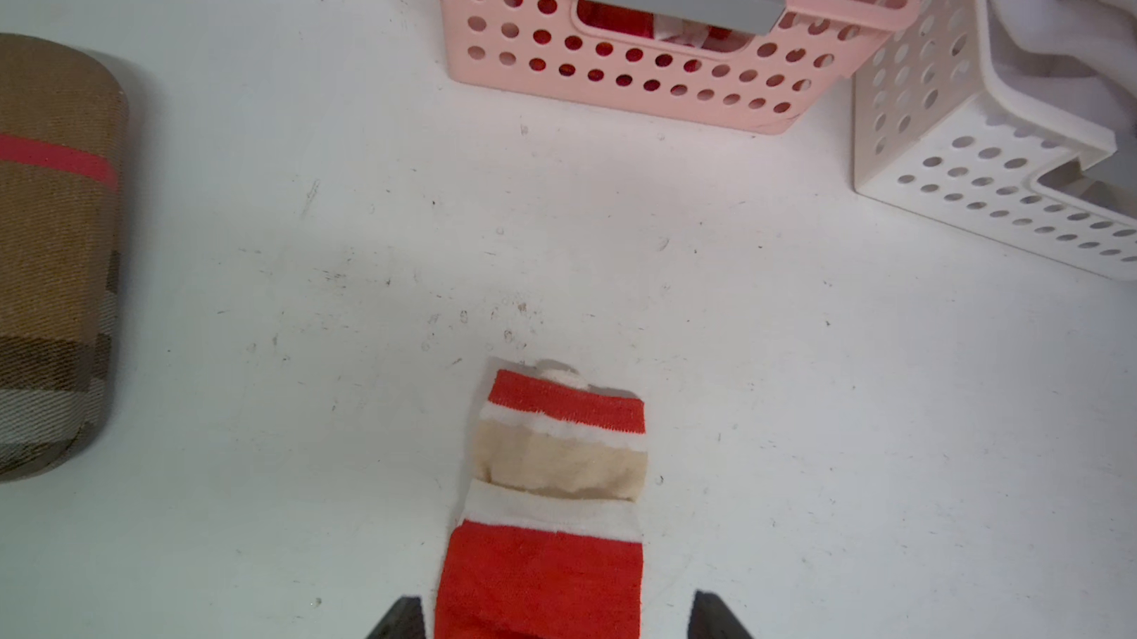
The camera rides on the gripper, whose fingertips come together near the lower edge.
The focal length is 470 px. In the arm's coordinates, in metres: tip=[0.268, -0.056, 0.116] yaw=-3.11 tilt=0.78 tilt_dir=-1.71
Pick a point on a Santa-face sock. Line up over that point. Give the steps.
Santa-face sock: at (539, 566)
Going straight down, the gripper lands at: (518, 564)
Error right in the picture ≈ 0.008 m
Error up in the picture ≈ 0.000 m
Picture right, in the arm's axes = (cos(yaw), sin(yaw)) = (cos(-3.11), sin(-3.11)) = (-1.000, -0.032)
Picture up, in the arm's axes = (-sin(yaw), cos(yaw)) = (0.032, -1.000)
Move = error right × picture right + error up × picture up = 0.008 × (-1.000, -0.032) + 0.000 × (0.032, -1.000) = (-0.008, 0.000) m
New position = tip + move = (0.268, -0.056) + (-0.008, 0.000) = (0.260, -0.056) m
Length of the move = √((-0.008)² + 0.000²) = 0.008 m
Lined up to begin with (within 0.02 m)? 0.008 < 0.02, so yes
